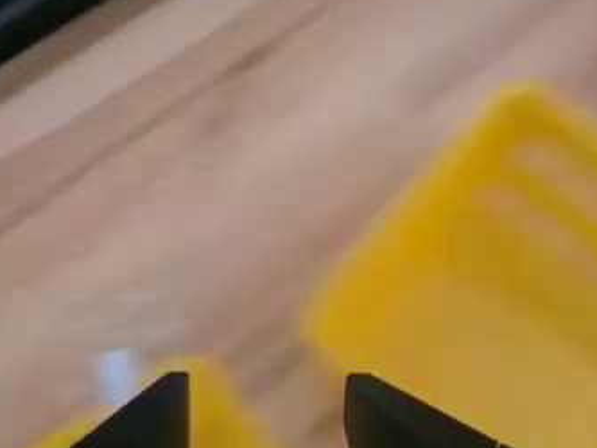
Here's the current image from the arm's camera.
### Please say distance from gripper finger tip until the yellow bin at (558, 291).
Approx. 16.2 centimeters

